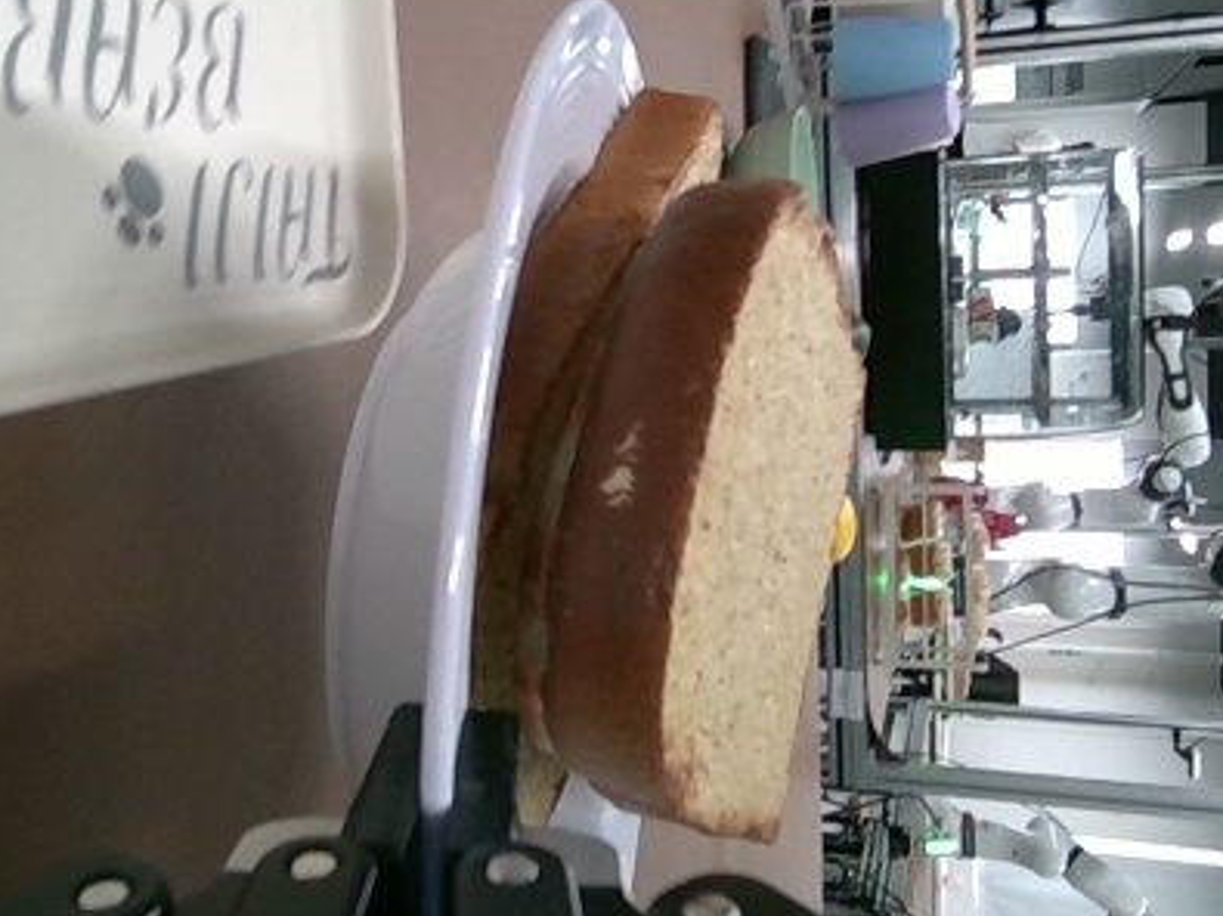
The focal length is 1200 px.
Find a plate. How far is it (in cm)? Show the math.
Position in the image: (413, 468)
Endpoints: (360, 771), (558, 20)
Apparent size = sqrt((558 - 360)**2 + (771 - 20)**2) = 777 px
Actual size ~ 11.3 cm
Depth = focal length * actual size / apparent size = 1200 * 11.3 / 777 = 17.5 cm
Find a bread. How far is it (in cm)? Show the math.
Position in the image: (710, 475)
Endpoints: (641, 809), (764, 181)
Apparent size = sqrt((764 - 641)**2 + (809 - 181)**2) = 640 px
Actual size ~ 9.2 cm
Depth = focal length * actual size / apparent size = 1200 * 9.2 / 640 = 17.2 cm
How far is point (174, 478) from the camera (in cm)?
27.0
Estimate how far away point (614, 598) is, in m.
0.152
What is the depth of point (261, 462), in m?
0.304
